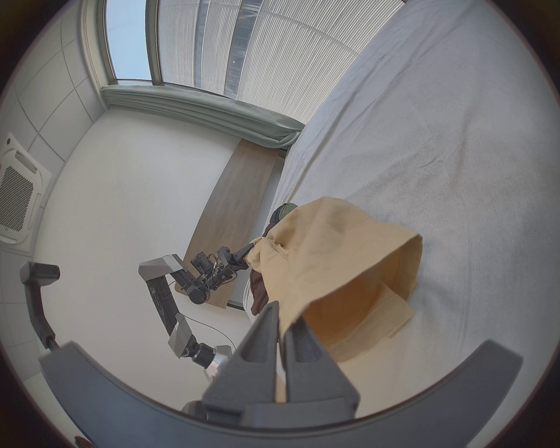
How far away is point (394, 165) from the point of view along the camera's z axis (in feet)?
0.71

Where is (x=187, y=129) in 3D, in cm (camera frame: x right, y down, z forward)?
(-94.5, -96.0, 123.3)

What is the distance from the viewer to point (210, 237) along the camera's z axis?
3.416ft

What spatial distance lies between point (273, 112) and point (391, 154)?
4.083 feet

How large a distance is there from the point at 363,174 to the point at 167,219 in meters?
1.27

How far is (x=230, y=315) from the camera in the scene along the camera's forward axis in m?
0.95

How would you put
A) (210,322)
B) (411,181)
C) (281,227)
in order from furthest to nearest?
(210,322) > (281,227) > (411,181)

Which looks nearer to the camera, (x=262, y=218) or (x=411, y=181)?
(x=411, y=181)

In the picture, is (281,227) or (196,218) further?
(196,218)

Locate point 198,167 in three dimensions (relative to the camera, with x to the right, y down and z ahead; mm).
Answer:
(-712, -489, 1179)

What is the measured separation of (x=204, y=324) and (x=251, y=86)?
74.03 inches

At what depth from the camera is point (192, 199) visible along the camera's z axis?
1.10 meters

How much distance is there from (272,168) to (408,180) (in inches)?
49.65

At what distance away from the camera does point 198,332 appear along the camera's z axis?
84.8 centimetres

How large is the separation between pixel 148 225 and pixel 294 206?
112.8cm

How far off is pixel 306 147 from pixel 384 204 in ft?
2.46

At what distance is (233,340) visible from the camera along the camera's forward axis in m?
0.90

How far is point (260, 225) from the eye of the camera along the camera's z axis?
3.895ft

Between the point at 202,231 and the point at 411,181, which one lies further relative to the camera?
the point at 202,231

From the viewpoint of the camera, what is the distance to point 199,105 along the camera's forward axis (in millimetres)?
1039

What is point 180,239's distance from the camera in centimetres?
99.7

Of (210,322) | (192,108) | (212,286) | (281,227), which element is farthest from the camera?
(192,108)

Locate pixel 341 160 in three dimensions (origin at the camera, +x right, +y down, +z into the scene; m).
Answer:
(0.178, -0.185, 0.405)
